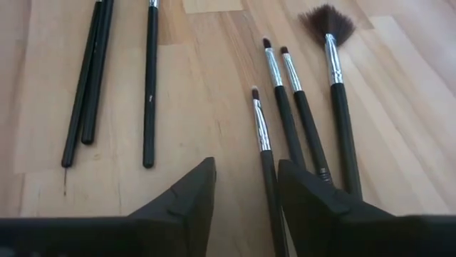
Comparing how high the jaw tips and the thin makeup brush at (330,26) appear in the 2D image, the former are lower.
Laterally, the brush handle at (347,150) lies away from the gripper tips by 4.9 centimeters to the right.
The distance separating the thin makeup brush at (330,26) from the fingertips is 10.9 centimeters.
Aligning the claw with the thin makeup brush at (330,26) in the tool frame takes 5.6 centimeters to the right and 6.6 centimeters up.
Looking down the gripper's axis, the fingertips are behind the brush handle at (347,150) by 0.6 centimeters.
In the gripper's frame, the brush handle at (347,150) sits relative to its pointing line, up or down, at 0.7 centimeters up.
